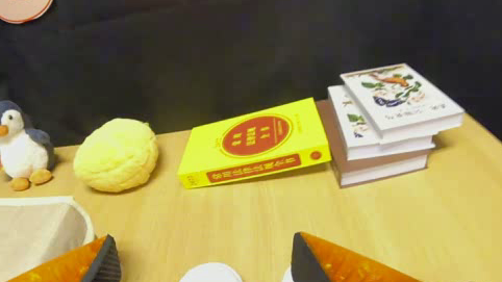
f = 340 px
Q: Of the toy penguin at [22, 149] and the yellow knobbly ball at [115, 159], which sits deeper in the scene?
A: The toy penguin.
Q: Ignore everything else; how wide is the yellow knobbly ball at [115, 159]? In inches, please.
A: Around 6.2 inches.
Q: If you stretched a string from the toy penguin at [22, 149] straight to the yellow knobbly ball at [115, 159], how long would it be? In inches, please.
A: Around 11.0 inches.
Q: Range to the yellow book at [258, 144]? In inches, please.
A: Around 22.8 inches.
